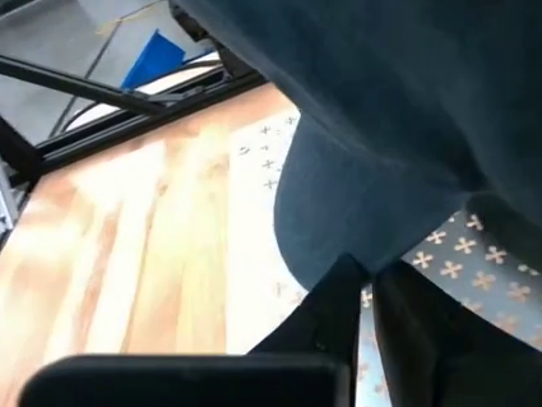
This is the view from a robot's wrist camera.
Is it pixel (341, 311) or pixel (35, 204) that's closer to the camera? pixel (341, 311)
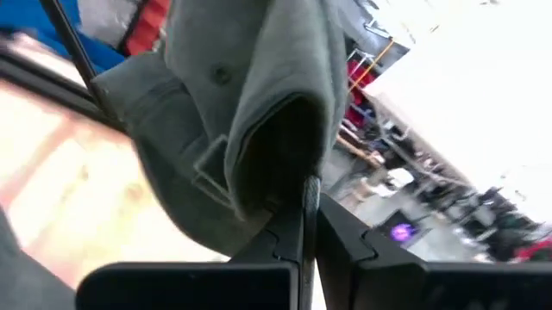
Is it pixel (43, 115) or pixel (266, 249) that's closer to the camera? pixel (266, 249)
